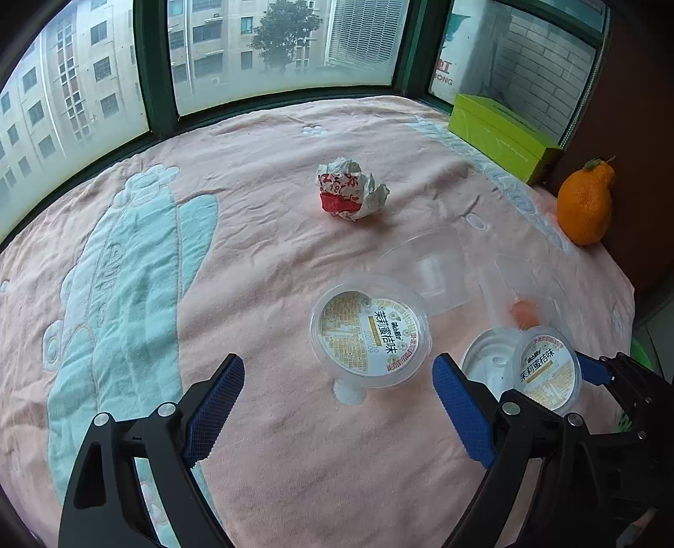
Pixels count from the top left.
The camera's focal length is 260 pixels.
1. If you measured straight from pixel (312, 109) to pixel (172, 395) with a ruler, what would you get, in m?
That's roughly 0.479 m.
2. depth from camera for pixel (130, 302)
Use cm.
The depth is 16.4 cm.
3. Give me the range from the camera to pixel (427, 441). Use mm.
I'd say 134 mm.
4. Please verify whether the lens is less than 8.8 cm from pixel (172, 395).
no
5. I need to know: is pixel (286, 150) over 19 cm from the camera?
yes
